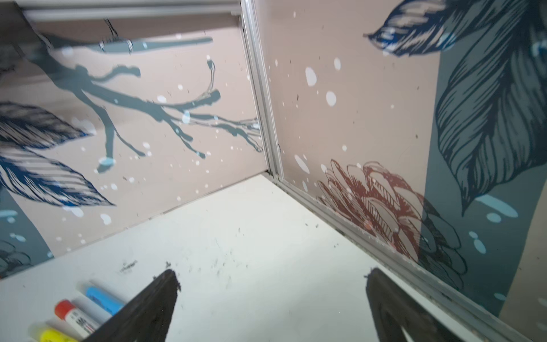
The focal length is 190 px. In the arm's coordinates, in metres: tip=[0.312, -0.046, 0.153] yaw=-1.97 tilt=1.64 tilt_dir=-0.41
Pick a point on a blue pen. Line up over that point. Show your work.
Blue pen: pixel (103, 298)
Spot straight below the gripper: below the image
Offset right in the image ≈ -0.263 m
Offset up in the image ≈ 0.118 m
Image right, in the arm's axes = (cos(yaw), sin(yaw)) = (cos(-1.97), sin(-1.97)) = (-0.389, -0.921)
Image up, in the arm's axes = (-sin(yaw), cos(yaw)) = (0.921, -0.389)
Move = offset right × image right + offset up × image up = -0.263 × (-0.389, -0.921) + 0.118 × (0.921, -0.389) = (0.211, 0.196) m
Target = tip + move = (0.312, -0.046) + (0.211, 0.196) = (0.523, 0.150) m
Distance to move = √(0.211² + 0.196²) = 0.288 m
Lined up already (within 0.02 m)? 0.288 ≥ 0.02, so no
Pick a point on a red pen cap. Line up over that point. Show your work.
Red pen cap: pixel (63, 308)
Spot straight below the gripper: below the image
Offset right in the image ≈ -0.315 m
Offset up in the image ≈ 0.112 m
Image right, in the arm's axes = (cos(yaw), sin(yaw)) = (cos(-1.97), sin(-1.97)) = (-0.389, -0.921)
Image up, in the arm's axes = (-sin(yaw), cos(yaw)) = (0.921, -0.389)
Move = offset right × image right + offset up × image up = -0.315 × (-0.389, -0.921) + 0.112 × (0.921, -0.389) = (0.226, 0.247) m
Target = tip + move = (0.312, -0.046) + (0.226, 0.247) = (0.538, 0.201) m
Distance to move = √(0.226² + 0.247²) = 0.335 m
Lined up already (within 0.02 m)? 0.335 ≥ 0.02, so no
